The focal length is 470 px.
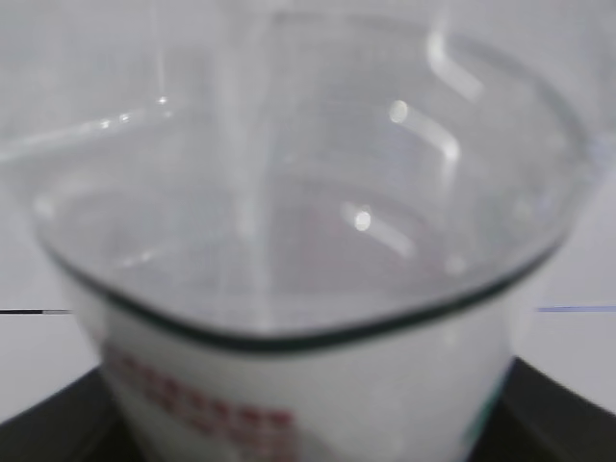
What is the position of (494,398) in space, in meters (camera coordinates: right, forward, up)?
(0.028, 0.074, -0.029)

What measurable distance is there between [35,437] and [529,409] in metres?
0.069

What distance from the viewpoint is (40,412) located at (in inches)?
2.76

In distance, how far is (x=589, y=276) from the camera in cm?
24.7

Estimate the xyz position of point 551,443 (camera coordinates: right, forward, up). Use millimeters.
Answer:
(31, 61, -29)

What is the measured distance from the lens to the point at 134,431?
7.0 centimetres

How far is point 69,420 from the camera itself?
2.66 inches

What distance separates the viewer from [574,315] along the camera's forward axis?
233 mm

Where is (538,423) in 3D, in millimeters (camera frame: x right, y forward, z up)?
(32, 67, -29)

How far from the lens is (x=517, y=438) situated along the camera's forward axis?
0.065 m

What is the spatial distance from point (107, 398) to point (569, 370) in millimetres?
210

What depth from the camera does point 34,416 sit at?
0.225 feet

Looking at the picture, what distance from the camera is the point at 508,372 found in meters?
0.083

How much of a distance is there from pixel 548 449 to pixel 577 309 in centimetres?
20.3

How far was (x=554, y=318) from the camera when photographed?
233mm
